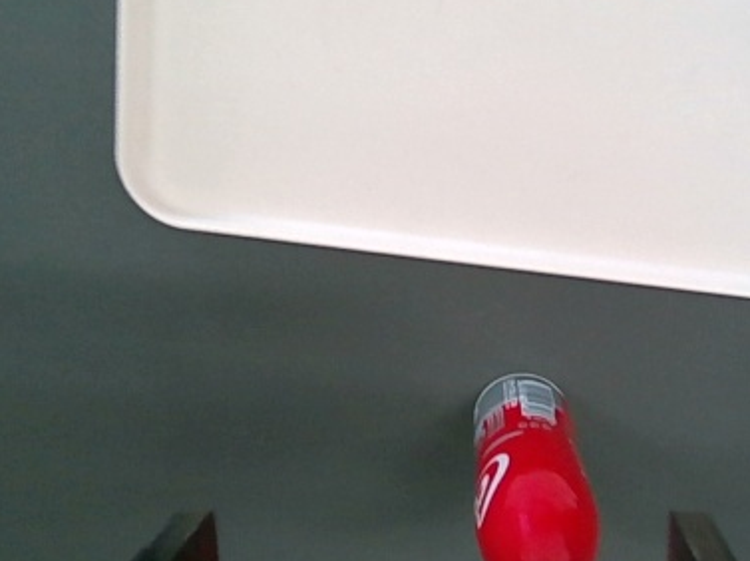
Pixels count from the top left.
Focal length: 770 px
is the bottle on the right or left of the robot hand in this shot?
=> right
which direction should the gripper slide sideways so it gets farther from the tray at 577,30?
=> left
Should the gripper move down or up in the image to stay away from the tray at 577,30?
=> down
